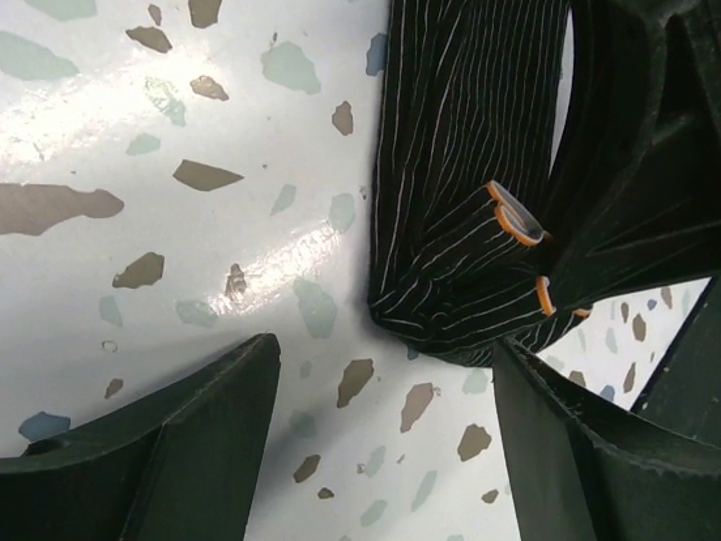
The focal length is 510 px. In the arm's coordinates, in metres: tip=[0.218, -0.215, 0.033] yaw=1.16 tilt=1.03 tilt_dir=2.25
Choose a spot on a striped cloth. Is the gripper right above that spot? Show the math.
Striped cloth: pixel (478, 13)
Where the gripper would land: (337, 339)
Error right in the image ~ 0.050 m
Error up in the image ~ 0.120 m
Image right, in the arm's axes = (cos(yaw), sin(yaw)) = (cos(1.16), sin(1.16)) = (0.399, 0.917)
Image up, in the arm's axes = (-sin(yaw), cos(yaw)) = (-0.917, 0.399)
Move = error right * image right + error up * image up = 0.050 * (0.399, 0.917) + 0.120 * (-0.917, 0.399) = (-0.090, 0.094) m
Target = tip + move = (0.218, -0.215) + (-0.090, 0.094) = (0.128, -0.121) m
Distance to move = sqrt((-0.090)**2 + 0.094**2) = 0.130 m
Lined up (within 0.02 m)? 0.130 >= 0.02, so no
